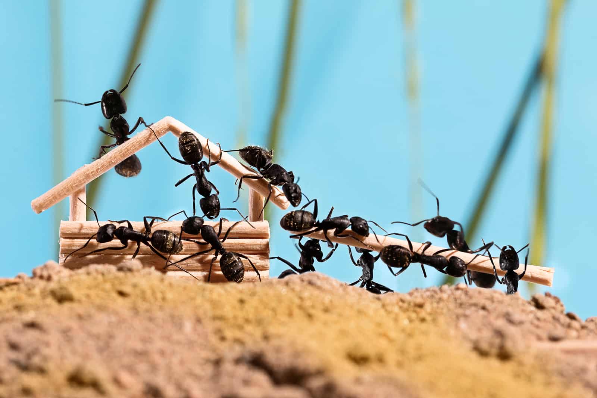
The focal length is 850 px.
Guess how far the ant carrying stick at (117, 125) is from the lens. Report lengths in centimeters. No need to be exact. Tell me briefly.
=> From the lens, the ant carrying stick at (117, 125) is about 11 centimeters away.
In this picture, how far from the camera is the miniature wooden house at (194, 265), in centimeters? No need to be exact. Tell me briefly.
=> The distance between the lens and the miniature wooden house at (194, 265) is 9 centimeters.
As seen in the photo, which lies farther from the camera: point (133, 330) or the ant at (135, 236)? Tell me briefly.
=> As for point (133, 330) and the ant at (135, 236), the farther away is the ant at (135, 236).
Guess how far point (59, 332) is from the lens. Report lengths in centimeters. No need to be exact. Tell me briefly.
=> Along the camera's viewing axis, point (59, 332) is 6 centimeters out.
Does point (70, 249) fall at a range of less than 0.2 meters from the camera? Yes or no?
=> Yes
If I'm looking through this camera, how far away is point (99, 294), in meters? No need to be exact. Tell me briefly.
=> From the viewpoint of this photo, point (99, 294) is 0.07 meters away.
